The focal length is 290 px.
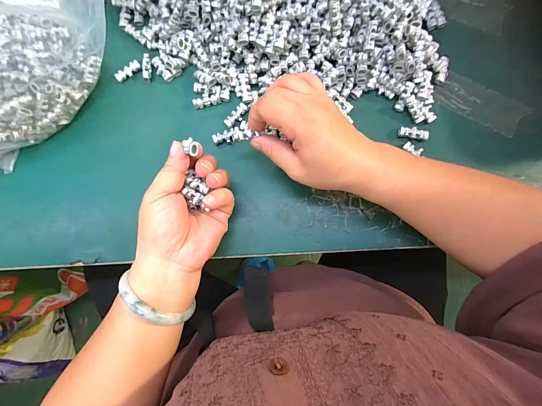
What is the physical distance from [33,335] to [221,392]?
90.6 centimetres

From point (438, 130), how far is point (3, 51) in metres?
0.447

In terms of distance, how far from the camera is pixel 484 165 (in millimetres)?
316

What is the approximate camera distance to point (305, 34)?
304 millimetres

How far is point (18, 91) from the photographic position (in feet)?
0.939

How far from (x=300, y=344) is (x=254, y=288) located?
4.35 inches

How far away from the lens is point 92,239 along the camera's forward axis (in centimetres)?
30.0

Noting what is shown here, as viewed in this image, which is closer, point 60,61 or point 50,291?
point 60,61

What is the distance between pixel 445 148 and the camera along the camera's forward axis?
0.312 metres

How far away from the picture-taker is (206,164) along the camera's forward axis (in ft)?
0.828

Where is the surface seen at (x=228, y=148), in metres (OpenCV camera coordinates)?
(-0.046, -0.060, 0.316)

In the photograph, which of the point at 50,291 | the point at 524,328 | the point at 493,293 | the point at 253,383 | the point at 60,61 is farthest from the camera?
the point at 50,291

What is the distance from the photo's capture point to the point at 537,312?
0.213m

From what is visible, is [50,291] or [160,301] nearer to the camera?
[160,301]

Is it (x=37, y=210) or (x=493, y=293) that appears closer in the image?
(x=493, y=293)

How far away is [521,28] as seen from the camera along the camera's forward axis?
329 mm

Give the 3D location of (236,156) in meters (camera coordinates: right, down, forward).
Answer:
(-0.038, -0.051, 0.314)

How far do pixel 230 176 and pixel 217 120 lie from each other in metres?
0.064

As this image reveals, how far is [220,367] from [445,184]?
9.06 inches

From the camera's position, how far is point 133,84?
1.070ft

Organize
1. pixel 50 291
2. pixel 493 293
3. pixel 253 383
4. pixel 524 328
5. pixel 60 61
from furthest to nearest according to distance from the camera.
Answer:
pixel 50 291 > pixel 60 61 > pixel 493 293 > pixel 524 328 > pixel 253 383

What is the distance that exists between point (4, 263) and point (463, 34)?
0.562m

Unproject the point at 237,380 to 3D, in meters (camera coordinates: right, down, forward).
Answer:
(-0.023, 0.121, 0.195)
